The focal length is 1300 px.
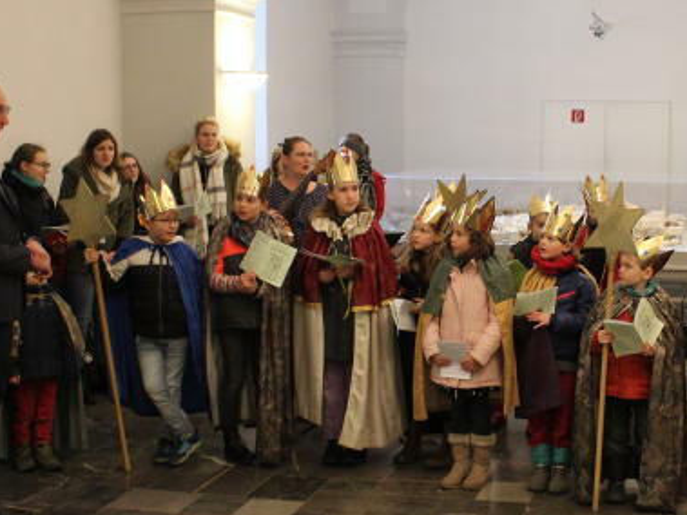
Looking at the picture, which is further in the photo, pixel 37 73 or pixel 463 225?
pixel 37 73

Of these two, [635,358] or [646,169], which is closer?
[635,358]

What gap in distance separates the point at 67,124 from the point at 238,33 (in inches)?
61.4

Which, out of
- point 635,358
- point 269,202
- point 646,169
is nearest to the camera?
point 635,358

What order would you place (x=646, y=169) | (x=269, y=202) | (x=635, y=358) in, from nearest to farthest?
(x=635, y=358), (x=269, y=202), (x=646, y=169)

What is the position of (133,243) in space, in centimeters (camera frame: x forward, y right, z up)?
(719, -112, 7)

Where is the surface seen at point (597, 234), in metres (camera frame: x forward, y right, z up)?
(6.25, 1.23, 0.11)

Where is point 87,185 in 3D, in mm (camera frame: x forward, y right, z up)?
(7506, -1423, 404)

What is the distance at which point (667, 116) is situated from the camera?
15.0 m

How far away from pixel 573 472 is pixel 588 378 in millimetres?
484

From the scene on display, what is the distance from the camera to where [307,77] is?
1447 cm

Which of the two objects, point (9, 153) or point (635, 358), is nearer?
point (635, 358)

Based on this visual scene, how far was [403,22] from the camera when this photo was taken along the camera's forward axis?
15.4 metres

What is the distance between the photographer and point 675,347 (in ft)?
20.1

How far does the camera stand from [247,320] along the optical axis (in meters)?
7.09

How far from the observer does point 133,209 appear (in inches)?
317

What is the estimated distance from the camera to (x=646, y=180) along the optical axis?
12.5m

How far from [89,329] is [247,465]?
1.29 metres

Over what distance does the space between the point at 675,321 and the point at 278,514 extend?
2.14 meters

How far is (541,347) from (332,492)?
131 cm

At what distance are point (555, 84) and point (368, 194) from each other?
7785 millimetres

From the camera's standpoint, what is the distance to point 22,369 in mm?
7063

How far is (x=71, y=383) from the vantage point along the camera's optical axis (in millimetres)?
7386
